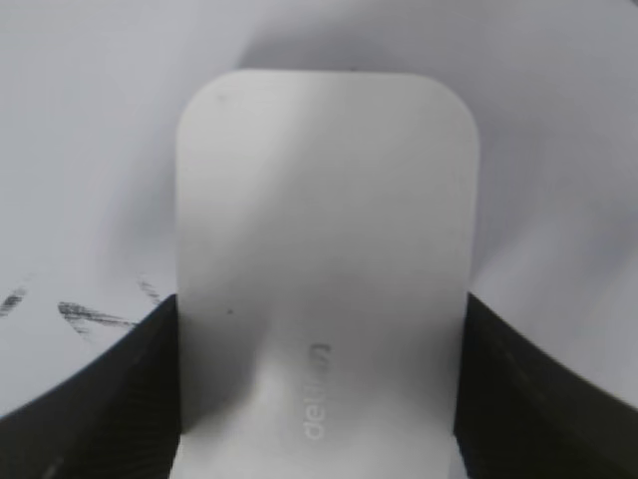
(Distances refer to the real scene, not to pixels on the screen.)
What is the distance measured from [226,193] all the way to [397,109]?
0.038 m

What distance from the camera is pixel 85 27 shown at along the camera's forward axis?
13.4 centimetres

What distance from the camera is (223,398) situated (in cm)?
10.3

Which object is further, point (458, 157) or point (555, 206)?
point (555, 206)

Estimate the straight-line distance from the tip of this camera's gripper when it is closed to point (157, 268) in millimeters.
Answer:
56

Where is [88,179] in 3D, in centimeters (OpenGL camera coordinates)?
(-6.7, 1.2, -14.2)

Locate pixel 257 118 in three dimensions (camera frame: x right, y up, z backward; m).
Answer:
(-0.013, 0.020, -0.096)

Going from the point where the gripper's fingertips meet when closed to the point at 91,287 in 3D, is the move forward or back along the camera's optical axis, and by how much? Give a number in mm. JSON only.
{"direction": "forward", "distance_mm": 27}

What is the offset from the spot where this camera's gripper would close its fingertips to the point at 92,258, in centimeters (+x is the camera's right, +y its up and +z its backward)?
(-6.7, 1.4, -2.5)

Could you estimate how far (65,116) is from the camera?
138 mm

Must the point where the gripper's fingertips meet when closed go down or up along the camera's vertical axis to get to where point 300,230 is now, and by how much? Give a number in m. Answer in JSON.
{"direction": "up", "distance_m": 0.024}

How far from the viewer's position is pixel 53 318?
0.491ft

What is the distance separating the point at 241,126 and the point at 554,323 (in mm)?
117

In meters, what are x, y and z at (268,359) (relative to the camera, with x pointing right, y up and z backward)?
(-0.011, -0.029, -0.102)

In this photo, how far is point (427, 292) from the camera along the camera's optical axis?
0.328 feet

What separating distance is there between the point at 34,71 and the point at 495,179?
0.439ft

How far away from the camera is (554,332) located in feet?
0.508

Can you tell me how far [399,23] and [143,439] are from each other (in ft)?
0.384

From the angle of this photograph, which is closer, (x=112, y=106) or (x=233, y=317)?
(x=233, y=317)

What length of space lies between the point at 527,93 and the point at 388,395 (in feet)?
0.306

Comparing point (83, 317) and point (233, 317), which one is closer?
point (233, 317)

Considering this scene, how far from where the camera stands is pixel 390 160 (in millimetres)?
97

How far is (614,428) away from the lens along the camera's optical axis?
6.7 cm

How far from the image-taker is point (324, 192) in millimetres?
98

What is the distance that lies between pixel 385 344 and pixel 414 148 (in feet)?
0.133
